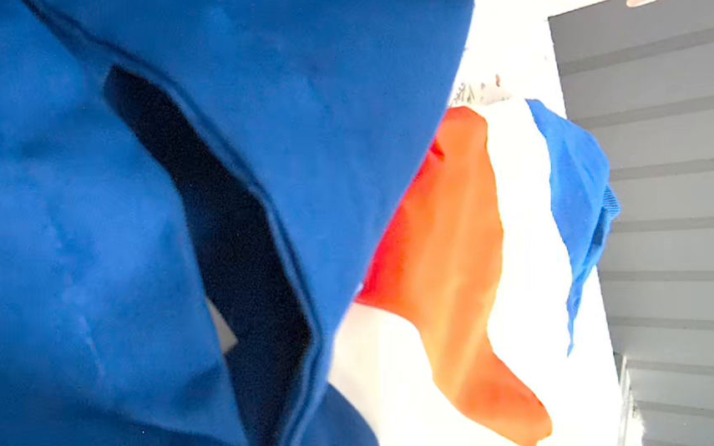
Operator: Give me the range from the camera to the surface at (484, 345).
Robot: 10.3 inches
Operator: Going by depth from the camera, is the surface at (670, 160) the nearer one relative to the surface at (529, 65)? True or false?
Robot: false
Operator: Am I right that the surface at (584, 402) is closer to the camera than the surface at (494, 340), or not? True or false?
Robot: false
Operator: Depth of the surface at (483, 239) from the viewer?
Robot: 10.4 inches
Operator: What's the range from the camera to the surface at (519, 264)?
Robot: 11.6 inches
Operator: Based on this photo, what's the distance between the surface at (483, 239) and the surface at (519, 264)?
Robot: 1.5 inches
